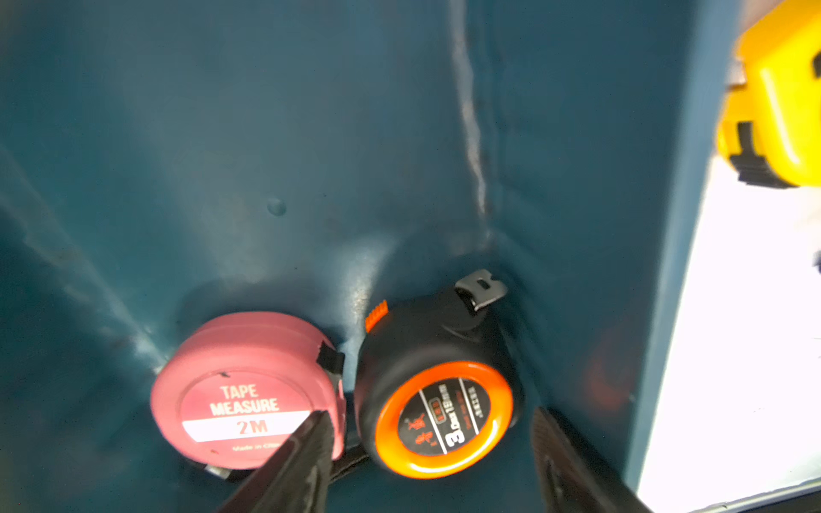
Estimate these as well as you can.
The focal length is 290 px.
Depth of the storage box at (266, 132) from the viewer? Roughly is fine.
Roughly 8 centimeters from the viewpoint.
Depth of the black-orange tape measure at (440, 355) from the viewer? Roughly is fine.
Roughly 8 centimeters from the viewpoint.
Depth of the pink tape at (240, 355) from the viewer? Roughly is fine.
Roughly 9 centimeters from the viewpoint.
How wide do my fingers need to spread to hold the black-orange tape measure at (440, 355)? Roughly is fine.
5 centimeters or so.
